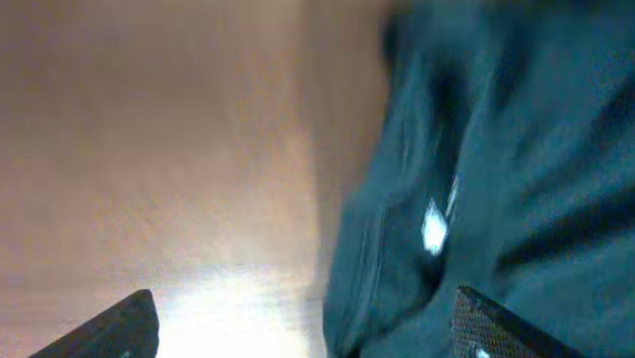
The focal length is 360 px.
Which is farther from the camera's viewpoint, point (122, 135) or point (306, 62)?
point (122, 135)

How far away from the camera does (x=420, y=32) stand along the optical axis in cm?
16.0

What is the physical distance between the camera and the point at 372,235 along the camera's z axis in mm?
178

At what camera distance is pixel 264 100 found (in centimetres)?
17.7

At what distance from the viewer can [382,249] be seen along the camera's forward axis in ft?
0.585

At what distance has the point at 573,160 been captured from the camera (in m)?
0.160

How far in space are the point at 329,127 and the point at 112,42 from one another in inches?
4.92

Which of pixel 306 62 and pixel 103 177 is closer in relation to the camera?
pixel 306 62

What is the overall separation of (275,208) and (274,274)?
3.6 centimetres

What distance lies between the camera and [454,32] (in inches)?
6.20

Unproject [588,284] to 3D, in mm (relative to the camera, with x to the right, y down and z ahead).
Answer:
(123, 48, 165)

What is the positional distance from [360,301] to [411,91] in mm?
106

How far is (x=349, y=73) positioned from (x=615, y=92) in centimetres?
11.1

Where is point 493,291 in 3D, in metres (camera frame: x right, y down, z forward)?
(0.085, 0.054, 0.175)

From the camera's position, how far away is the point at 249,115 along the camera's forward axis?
0.590ft

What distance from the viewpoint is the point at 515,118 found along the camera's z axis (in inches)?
6.37

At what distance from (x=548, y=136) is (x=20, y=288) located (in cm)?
31.5

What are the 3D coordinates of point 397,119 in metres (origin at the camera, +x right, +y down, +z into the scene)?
(0.037, -0.027, 0.167)

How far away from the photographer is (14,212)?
21.8cm

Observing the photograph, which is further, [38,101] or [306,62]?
[38,101]
